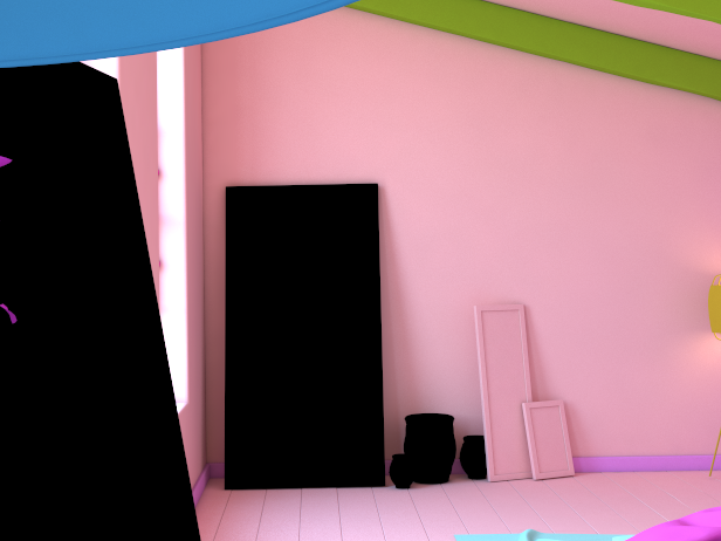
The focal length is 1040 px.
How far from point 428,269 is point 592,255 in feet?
4.11

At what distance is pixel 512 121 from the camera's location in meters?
7.92

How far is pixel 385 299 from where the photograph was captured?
7890mm

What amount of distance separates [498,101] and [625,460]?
289cm

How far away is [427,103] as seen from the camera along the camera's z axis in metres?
7.90

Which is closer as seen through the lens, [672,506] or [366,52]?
[672,506]

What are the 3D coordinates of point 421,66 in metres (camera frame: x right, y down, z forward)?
(0.47, -1.56, 7.89)

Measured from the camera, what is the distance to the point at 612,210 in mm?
7963

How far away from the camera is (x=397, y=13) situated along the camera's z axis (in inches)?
305

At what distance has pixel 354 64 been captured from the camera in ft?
25.8

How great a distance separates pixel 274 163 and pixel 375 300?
50.9 inches

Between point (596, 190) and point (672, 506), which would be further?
point (596, 190)

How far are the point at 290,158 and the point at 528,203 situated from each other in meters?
1.84

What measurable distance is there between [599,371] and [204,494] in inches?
122

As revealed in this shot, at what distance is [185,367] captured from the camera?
6788mm

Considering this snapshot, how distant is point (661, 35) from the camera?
7595mm

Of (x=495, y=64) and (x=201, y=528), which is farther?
(x=495, y=64)

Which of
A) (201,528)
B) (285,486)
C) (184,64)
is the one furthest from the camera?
(285,486)

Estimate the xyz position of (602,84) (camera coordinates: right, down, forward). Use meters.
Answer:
(1.84, -1.42, 7.96)

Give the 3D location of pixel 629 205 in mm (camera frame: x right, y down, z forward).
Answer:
(2041, -496, 7970)

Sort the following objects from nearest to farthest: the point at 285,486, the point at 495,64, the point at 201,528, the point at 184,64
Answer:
the point at 201,528, the point at 184,64, the point at 285,486, the point at 495,64

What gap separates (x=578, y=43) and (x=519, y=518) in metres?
3.54

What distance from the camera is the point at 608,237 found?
26.1 feet
